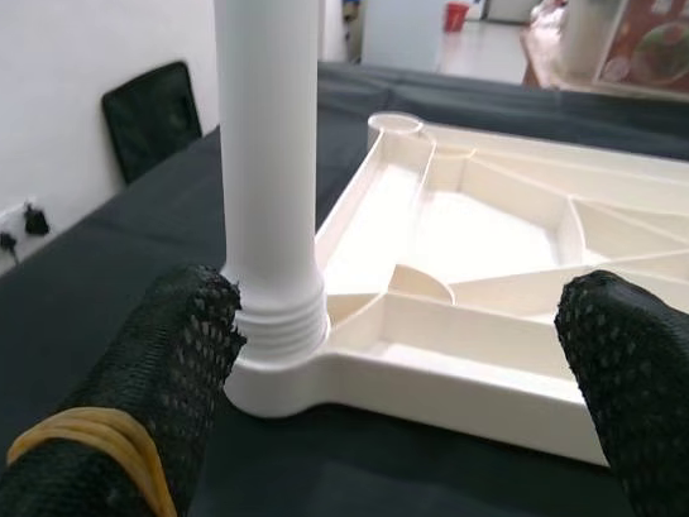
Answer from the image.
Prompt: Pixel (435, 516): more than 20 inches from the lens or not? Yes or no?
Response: No

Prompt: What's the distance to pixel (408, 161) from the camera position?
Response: 0.469 metres

